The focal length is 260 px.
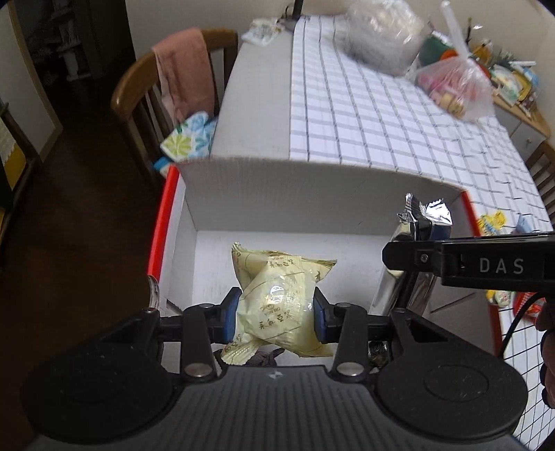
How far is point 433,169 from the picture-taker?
0.375m

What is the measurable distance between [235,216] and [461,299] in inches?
9.78

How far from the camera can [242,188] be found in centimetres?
22.3

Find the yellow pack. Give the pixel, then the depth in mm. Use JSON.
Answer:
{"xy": [277, 295], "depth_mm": 128}

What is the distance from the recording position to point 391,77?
0.520 metres

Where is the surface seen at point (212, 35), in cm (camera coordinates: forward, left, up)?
(53.4, 16.8, 52.5)

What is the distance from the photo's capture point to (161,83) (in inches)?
20.30

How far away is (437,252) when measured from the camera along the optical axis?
0.360 ft

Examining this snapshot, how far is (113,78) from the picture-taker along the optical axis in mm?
1687

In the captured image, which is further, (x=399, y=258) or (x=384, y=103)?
(x=384, y=103)

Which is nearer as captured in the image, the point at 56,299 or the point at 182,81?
the point at 182,81

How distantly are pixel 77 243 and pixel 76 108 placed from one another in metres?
1.368

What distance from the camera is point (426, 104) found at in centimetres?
47.0

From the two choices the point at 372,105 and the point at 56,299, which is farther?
the point at 56,299

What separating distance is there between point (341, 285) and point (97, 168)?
1491mm

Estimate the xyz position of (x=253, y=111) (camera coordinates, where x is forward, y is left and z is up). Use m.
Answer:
(0.391, 0.034, 0.195)

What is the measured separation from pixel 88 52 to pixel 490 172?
2.854 m

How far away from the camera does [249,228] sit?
11.01 inches
